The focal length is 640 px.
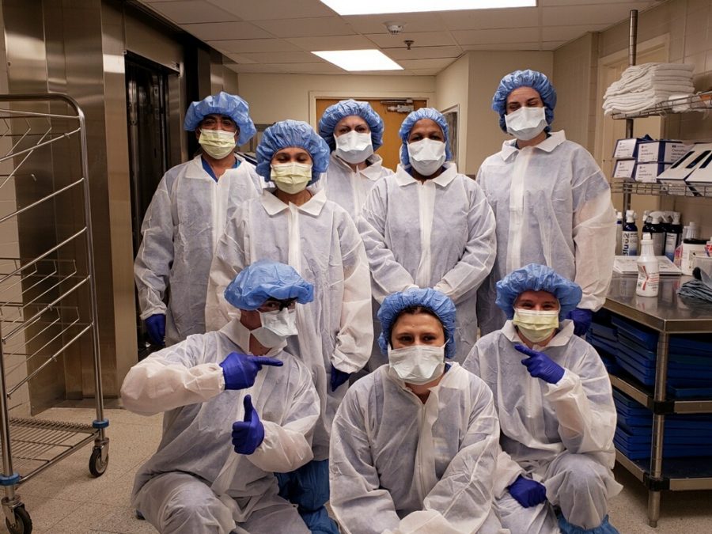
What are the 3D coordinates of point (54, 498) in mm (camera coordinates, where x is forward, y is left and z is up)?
(2475, 1161, -894)

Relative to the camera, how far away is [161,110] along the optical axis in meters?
4.42

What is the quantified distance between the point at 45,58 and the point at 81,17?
28cm

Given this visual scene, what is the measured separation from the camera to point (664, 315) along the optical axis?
2.21 meters

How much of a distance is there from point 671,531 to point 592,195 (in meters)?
1.21

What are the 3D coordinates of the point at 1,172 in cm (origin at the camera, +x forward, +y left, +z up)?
(295, 163, 43)

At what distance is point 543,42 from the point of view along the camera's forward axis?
4.56 m

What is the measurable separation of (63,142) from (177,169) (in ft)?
3.76

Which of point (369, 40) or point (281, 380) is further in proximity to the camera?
point (369, 40)

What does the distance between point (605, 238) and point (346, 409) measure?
123 cm

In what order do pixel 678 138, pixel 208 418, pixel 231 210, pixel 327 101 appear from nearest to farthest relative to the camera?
1. pixel 208 418
2. pixel 231 210
3. pixel 678 138
4. pixel 327 101

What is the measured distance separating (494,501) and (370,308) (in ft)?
2.27

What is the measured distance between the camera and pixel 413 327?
64.0 inches

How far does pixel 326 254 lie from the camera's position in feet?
6.77

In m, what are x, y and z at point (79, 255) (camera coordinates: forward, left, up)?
(3.43, 1.48, 0.06)

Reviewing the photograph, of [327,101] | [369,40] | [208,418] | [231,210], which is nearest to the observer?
[208,418]

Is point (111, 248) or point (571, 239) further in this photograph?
point (111, 248)

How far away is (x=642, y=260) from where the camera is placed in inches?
101

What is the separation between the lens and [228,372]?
5.29 feet

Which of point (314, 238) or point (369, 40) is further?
point (369, 40)

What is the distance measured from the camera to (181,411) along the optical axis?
1752mm

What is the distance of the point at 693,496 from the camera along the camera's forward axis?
8.17 ft

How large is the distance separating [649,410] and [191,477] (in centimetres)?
169
